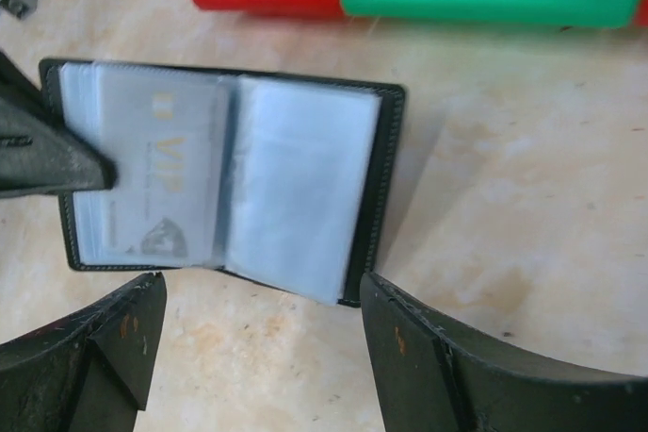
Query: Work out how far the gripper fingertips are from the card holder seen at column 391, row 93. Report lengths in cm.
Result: ~9.4 cm
